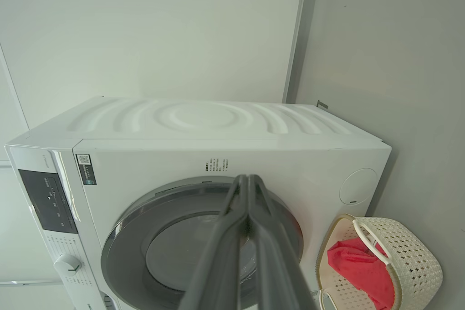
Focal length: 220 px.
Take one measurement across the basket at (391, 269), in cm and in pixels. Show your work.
Physical span ≈ 27.1 cm
Endpoints: (316, 269), (441, 269)
Apparent span = 441 - 316 = 125 px
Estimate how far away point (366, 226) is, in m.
0.44
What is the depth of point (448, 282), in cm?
38.1
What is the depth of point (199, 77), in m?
0.89
